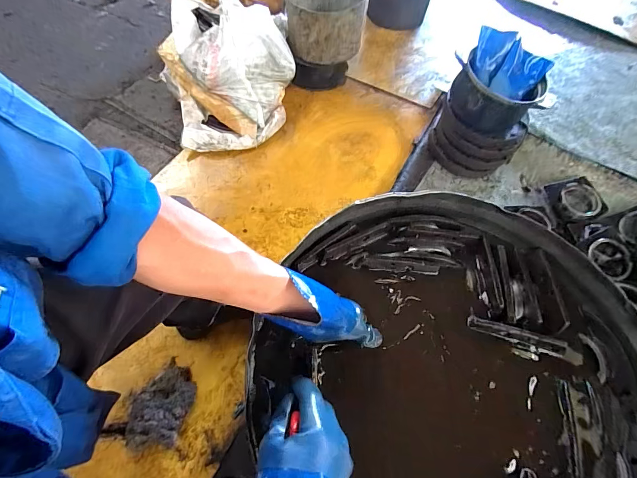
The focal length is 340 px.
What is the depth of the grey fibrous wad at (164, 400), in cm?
78.0
